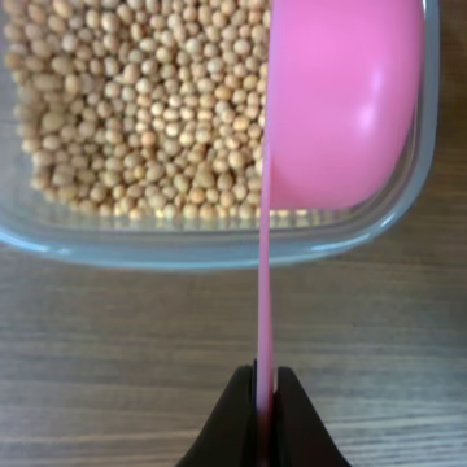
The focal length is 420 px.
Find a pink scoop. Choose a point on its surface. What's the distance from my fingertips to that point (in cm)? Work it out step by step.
Where the fingertips would meet: pixel (264, 387), depth ≈ 9.5 cm
Pink scoop: pixel (345, 43), depth ≈ 9.2 cm
Ahead = object depth - fingertip depth = 9.2 - 9.5 = -0.3 cm
Right of the fingertips ≈ 1.8 cm
Down from the fingertips ≈ -7.7 cm
Total distance = √(ahead² + right² + down²) = √((-0.3)² + 1.8² + (-7.7)²) = 7.9 cm
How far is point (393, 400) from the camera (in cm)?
22.9
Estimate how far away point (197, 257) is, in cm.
14.0
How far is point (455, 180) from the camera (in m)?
0.220
